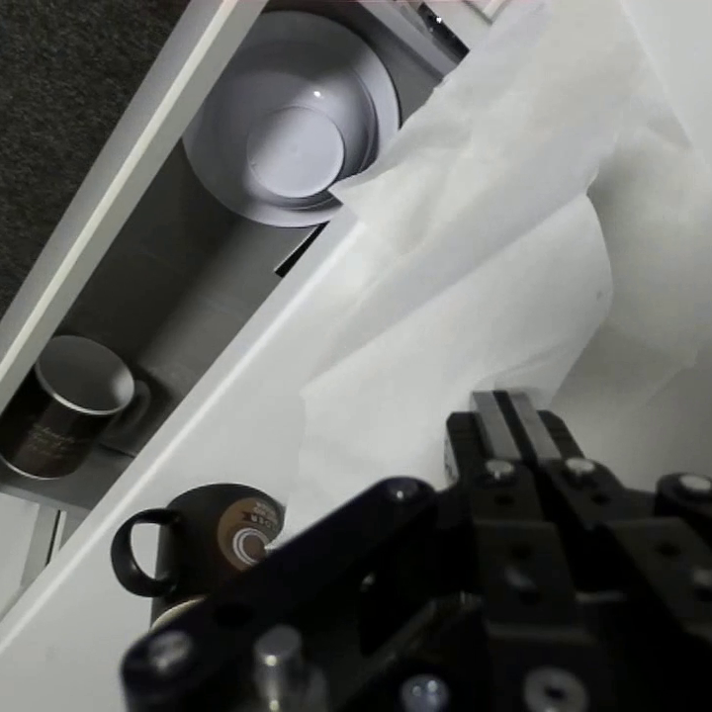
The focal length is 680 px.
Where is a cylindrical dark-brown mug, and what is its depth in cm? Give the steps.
Position in the image: (61, 414)
Opposite edges: (22, 475), (106, 348)
Size in the image = √((106 - 22)² + (475 - 348)²) = 152 px
True size ≈ 13.1 cm
Distance = focal length × true size / size in the image = 680 × 13.1 / 152 = 58.6 cm
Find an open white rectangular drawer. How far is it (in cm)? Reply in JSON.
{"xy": [111, 198], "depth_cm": 39.6}
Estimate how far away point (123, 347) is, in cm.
62.5
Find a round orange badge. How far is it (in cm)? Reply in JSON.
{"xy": [249, 530], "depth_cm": 45.2}
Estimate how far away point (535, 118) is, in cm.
33.6
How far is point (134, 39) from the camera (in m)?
1.104
